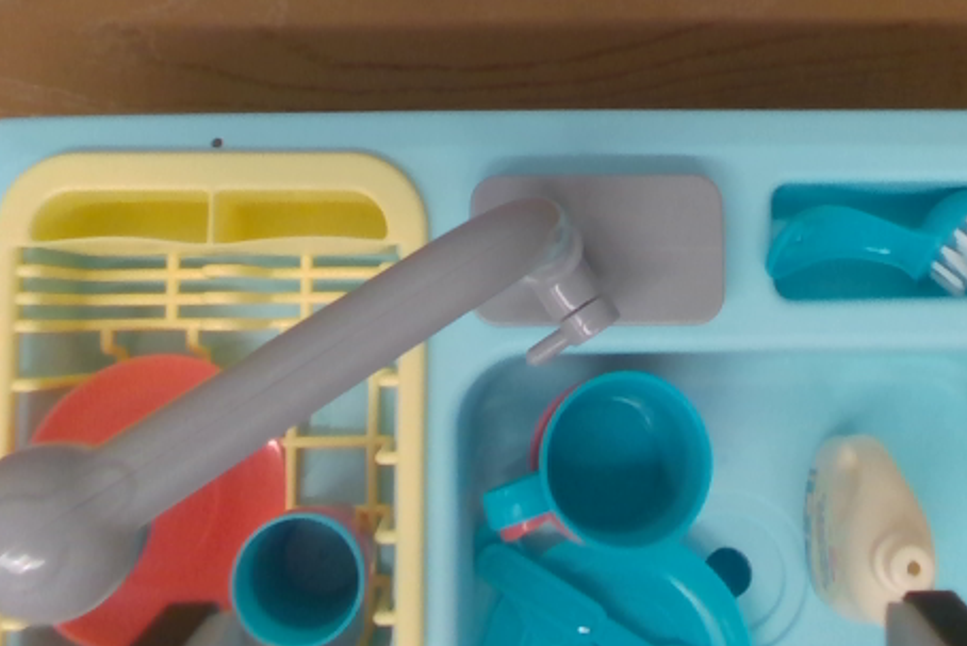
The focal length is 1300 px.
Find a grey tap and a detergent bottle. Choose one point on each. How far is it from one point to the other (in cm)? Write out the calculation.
Grey tap: pixel (284, 393), depth ≈ 25.0 cm
Detergent bottle: pixel (867, 527), depth ≈ 41.3 cm
Gap in the image plane ≈ 16.4 cm
Depth gap = 41.3 - 25.0 = 16.3 cm
Distance = sqrt(gap in the image plane^2 + depth gap^2) = sqrt(16.4^2 + 16.3^2) = 23.1 cm
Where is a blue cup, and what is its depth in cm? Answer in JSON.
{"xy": [625, 457], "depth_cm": 46.8}
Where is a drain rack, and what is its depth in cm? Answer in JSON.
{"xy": [28, 297], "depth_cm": 43.3}
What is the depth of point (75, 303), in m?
0.456
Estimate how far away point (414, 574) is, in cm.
42.1
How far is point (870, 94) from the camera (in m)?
0.547
